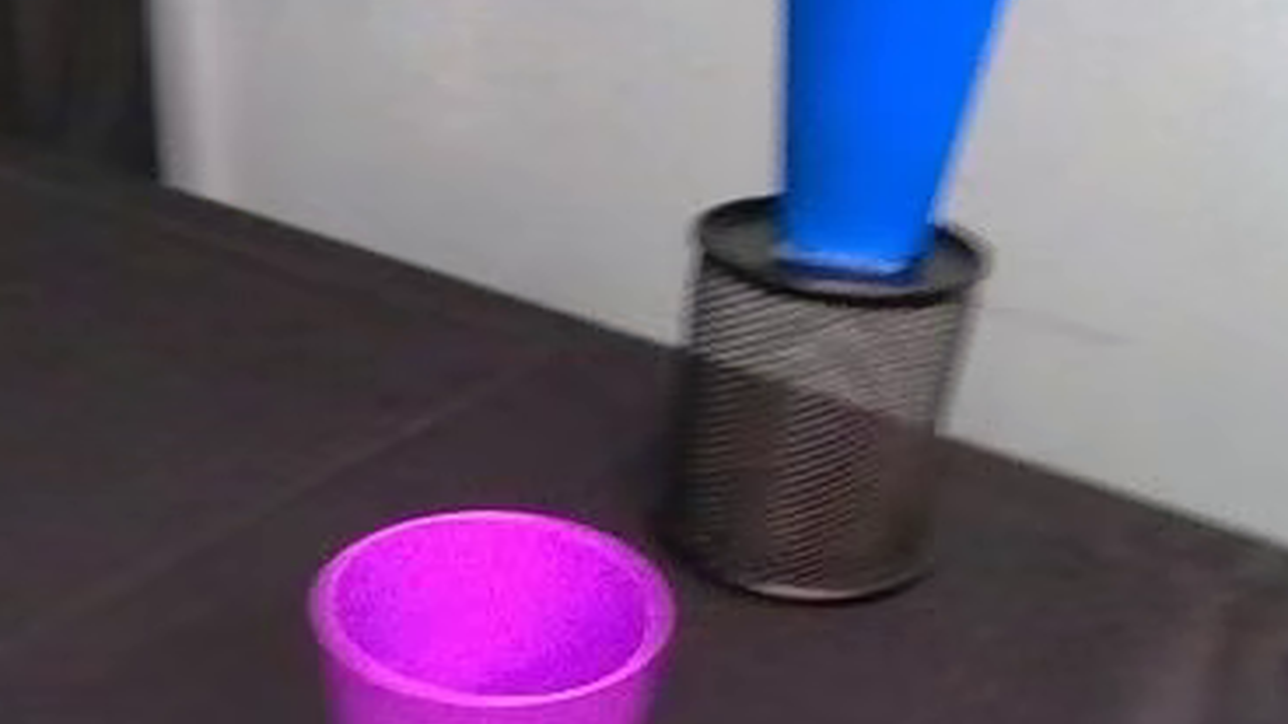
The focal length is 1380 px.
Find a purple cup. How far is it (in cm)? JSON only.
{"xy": [491, 641], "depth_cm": 29.0}
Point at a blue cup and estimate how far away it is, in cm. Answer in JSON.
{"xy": [894, 12], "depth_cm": 35.1}
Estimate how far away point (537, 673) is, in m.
0.291
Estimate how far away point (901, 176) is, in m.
0.376
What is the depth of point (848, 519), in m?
0.393
